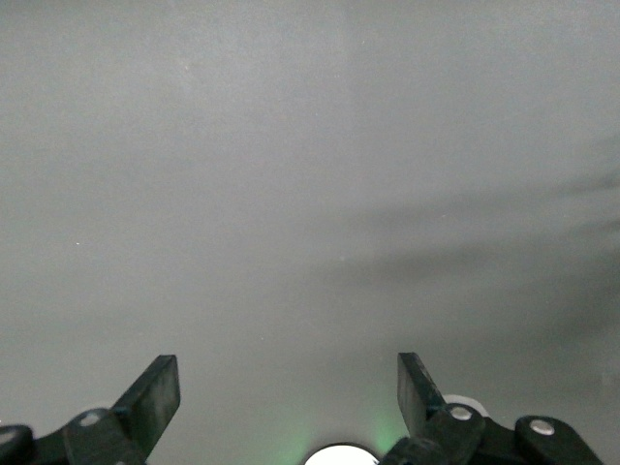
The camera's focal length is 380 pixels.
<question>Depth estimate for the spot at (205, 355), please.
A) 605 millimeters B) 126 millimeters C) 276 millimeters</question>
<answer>A) 605 millimeters</answer>
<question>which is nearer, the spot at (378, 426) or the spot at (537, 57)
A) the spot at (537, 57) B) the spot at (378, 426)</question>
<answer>A) the spot at (537, 57)</answer>
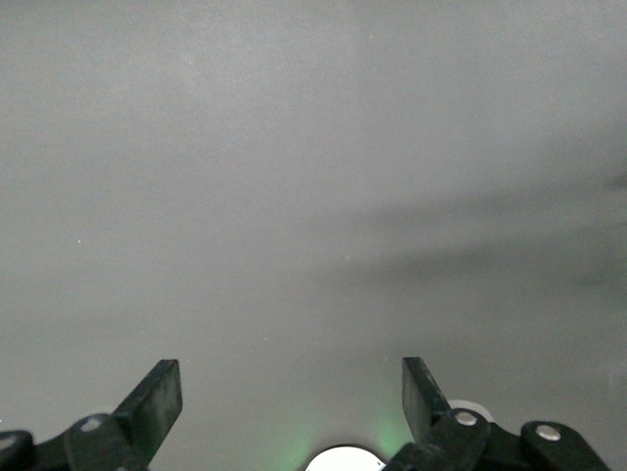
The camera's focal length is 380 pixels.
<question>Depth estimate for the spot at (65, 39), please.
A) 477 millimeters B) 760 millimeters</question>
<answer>A) 477 millimeters</answer>
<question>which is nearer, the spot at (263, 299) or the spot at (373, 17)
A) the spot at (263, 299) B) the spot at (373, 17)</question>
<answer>B) the spot at (373, 17)</answer>
